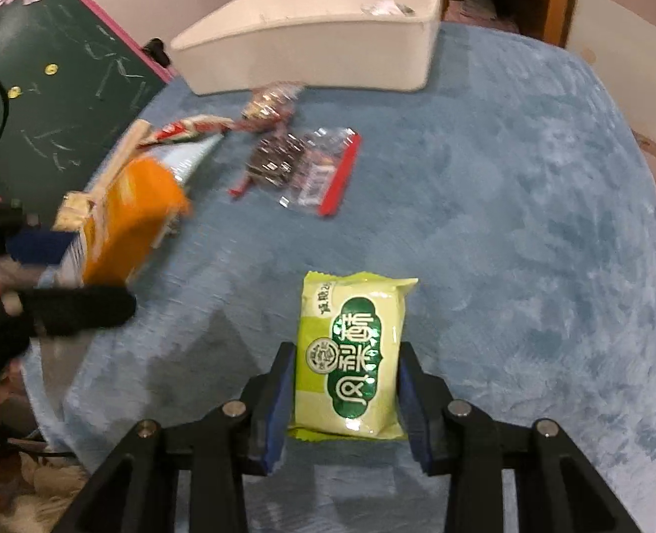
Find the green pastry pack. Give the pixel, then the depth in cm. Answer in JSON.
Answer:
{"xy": [352, 361], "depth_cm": 10.6}

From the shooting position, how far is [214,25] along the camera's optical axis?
1.034ft

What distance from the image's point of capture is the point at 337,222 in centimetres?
20.0

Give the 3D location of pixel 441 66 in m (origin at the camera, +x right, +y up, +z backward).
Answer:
(0.123, 0.226, -0.270)

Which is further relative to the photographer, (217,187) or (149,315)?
(217,187)

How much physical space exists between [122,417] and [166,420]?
0.154 ft

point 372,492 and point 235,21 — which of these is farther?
point 235,21

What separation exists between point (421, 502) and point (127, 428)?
0.651 feet

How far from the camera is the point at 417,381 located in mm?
91

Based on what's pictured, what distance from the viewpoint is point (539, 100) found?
8.88 inches

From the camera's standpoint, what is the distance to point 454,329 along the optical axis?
0.509 feet

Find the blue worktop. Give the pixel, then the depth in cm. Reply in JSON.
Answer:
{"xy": [519, 207], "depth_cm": 17.9}

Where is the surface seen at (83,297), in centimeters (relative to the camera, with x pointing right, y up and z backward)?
(-8.3, -1.0, -7.8)

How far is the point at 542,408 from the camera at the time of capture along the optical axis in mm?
123

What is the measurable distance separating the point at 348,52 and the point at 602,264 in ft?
0.89

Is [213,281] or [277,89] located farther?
[277,89]

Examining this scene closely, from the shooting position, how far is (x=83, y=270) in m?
0.08

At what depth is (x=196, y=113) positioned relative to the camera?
0.31 m

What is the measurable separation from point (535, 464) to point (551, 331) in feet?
0.39
